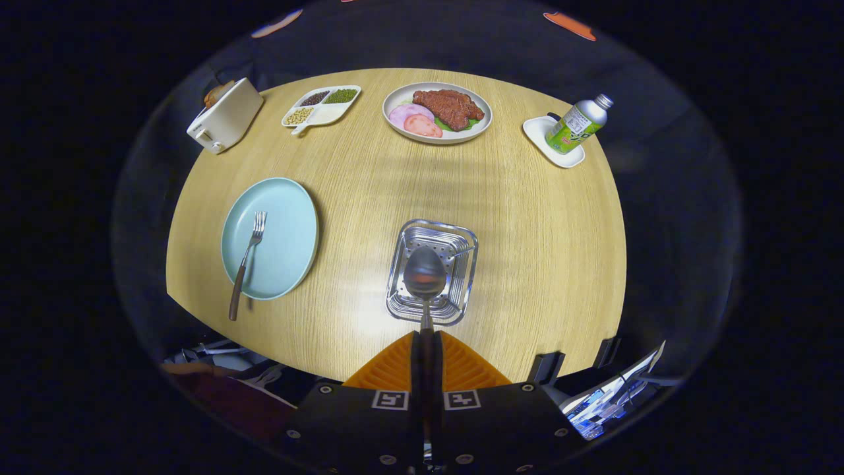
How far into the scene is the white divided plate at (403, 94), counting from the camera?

Estimated at 12.7 inches.

